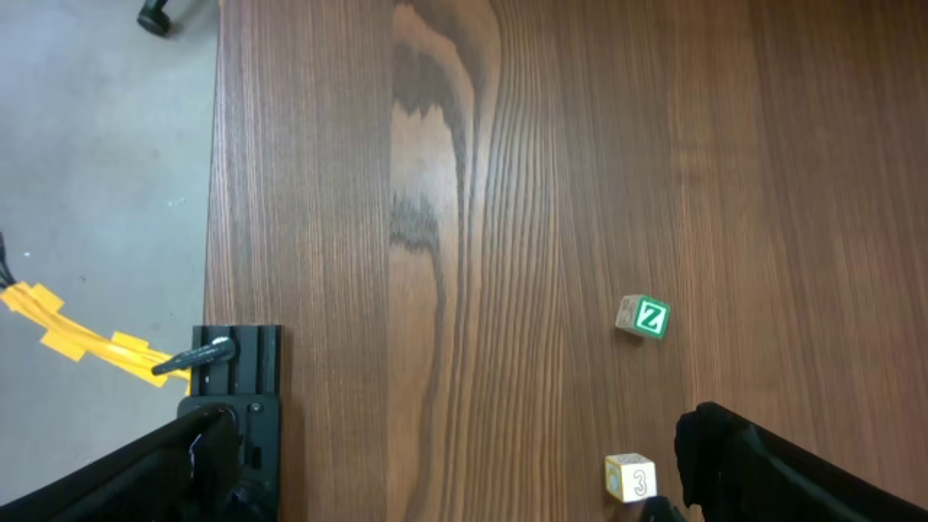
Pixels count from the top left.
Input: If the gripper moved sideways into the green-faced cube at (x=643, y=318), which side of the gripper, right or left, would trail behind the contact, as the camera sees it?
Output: left
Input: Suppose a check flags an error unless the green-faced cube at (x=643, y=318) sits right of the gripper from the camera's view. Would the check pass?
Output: yes
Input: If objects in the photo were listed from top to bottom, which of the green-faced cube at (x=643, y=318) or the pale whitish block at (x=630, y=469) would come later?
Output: the pale whitish block
